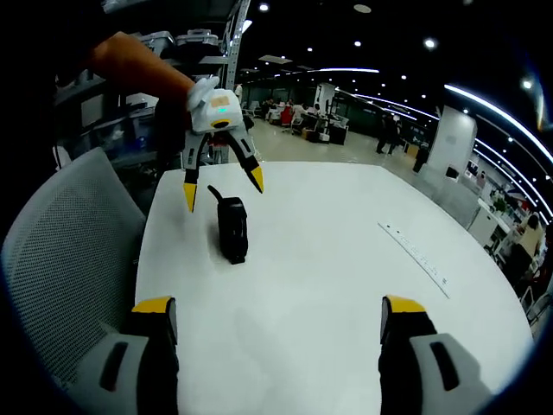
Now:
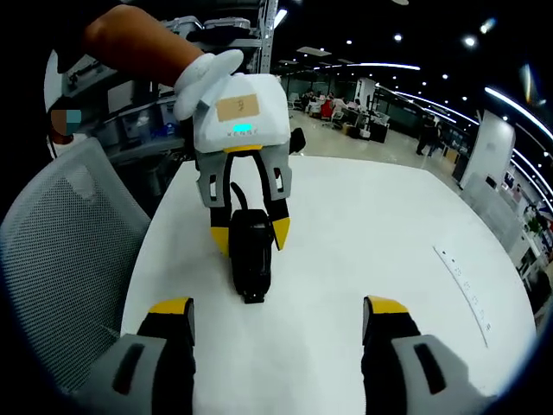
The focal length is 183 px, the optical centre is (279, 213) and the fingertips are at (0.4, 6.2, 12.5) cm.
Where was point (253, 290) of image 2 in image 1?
[236, 253]
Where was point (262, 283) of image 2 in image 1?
[242, 244]
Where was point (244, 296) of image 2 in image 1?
[231, 259]
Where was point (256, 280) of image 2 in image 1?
[237, 242]
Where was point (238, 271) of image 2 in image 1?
[223, 238]
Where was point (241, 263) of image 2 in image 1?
[228, 232]
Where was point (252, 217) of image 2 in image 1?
[229, 200]
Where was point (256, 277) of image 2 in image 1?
[237, 240]
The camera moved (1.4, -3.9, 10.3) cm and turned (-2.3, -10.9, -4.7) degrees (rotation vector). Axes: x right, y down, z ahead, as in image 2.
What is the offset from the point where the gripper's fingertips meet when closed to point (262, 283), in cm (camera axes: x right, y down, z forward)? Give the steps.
In image 1: (242, 244)
Lens distortion: small
Corrected for the turn = (242, 244) rotated by (2.3, 10.9, 4.7) degrees = (275, 234)
Shift in y = 234 − 283 = -49 px
Pixels from centre = 234 − 213 = 21 px
Depth = (focal length × move down − pixels from centre × move ahead) ÷ shift = (183 × (-3.9) − 21 × 10.3) ÷ (-49) = (-713.7 − 216.3) ÷ (-49) = -930 ÷ (-49) = 19.0 cm
Right of the camera ≈ -1.9 cm
Down from the camera ≈ 7.6 cm
From the fingertips = (right, down, depth) − fingertips = (-1.9, 7.6, 19.0) − (0.4, 6.2, 12.5) = (-2.3, 1.4, 6.5) cm
Between the fingers? no
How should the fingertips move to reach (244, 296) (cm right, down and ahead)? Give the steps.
In image 1: (231, 259)
Lens distortion: too large to triangulate
Depth by eye ≈ 20.1 cm
Right of the camera ≈ -4.2 cm
Down from the camera ≈ 9.8 cm
From the fingertips = (right, down, depth) − fingertips = (-4.2, 9.8, 20.1) − (0.4, 6.2, 12.5) = (-4.6, 3.6, 7.6) cm
Between the fingers? no
